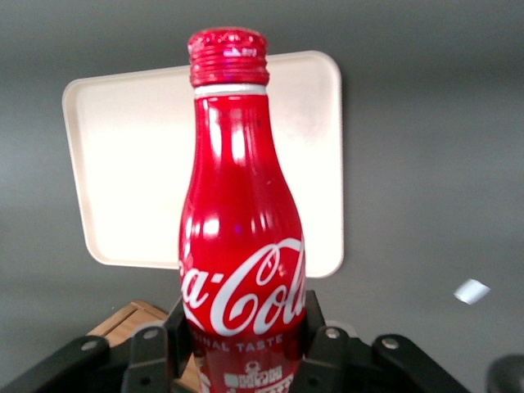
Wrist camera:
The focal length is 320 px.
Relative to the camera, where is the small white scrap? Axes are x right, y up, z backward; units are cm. (23.7, -10.8, -35.8)
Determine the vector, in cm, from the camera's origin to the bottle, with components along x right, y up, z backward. (-0.8, -1.4, -9.9)
